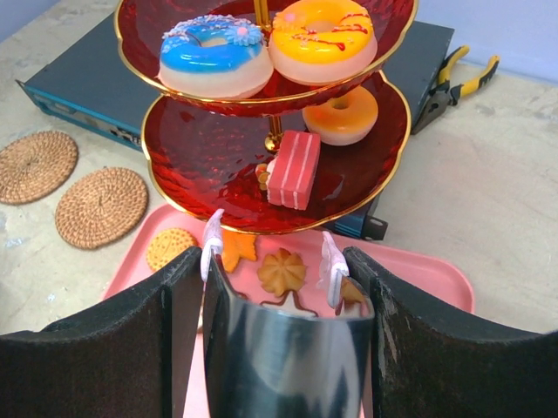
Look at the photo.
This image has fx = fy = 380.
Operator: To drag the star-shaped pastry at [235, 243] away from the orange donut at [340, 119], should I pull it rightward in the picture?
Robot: no
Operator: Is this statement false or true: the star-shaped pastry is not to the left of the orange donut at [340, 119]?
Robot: false
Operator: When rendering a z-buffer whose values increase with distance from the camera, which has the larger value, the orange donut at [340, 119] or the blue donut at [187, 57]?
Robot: the orange donut
